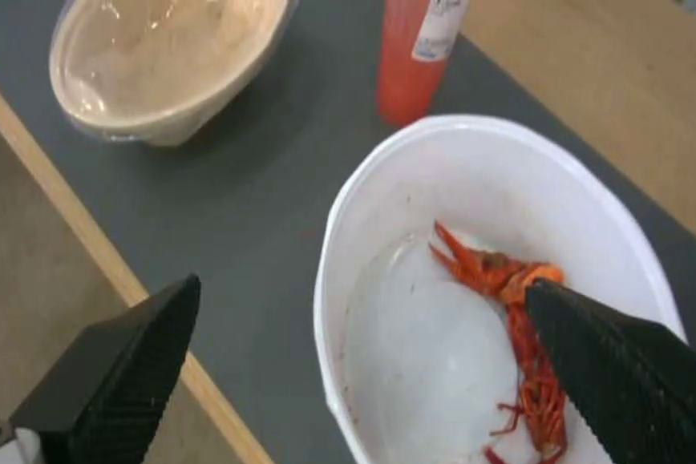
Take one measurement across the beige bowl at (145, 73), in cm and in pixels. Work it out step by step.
Physical size ≈ 15.9 cm
Edge pixels: (49, 73), (256, 73)
Apparent size = 256 - 49 = 207 px
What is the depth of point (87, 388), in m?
0.07
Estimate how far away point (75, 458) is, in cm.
6.8
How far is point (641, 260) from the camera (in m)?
0.26
